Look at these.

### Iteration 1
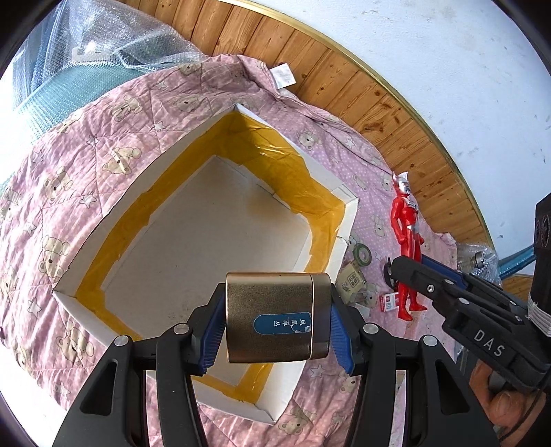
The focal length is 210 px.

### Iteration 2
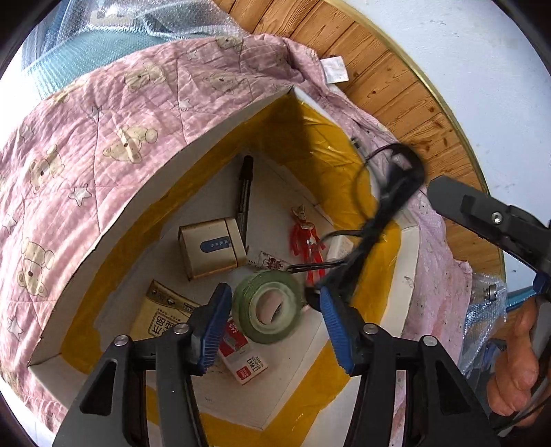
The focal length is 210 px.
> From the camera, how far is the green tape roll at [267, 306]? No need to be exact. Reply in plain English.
Looks like 123 mm.
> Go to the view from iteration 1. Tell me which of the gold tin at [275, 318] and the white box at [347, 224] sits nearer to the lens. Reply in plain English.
Pretty sure it's the gold tin.
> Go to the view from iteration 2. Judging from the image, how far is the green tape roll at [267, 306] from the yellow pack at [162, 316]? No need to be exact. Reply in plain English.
102 mm or so.
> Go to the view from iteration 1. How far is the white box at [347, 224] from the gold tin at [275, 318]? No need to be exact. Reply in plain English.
Around 203 mm, point to point.
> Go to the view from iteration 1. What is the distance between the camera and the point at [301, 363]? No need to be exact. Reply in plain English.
Maybe 165 mm.
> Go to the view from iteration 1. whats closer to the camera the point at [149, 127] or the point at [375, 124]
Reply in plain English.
That's the point at [149, 127].
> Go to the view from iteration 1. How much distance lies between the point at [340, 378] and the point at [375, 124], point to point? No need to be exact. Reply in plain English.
Straight line: 607 mm.
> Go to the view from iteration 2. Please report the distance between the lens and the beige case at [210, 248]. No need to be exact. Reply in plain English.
Approximately 171 mm.
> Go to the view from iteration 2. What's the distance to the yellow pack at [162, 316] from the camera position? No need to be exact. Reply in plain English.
Estimated at 154 mm.
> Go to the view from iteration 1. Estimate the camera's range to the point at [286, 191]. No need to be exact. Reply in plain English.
Depth: 350 mm.
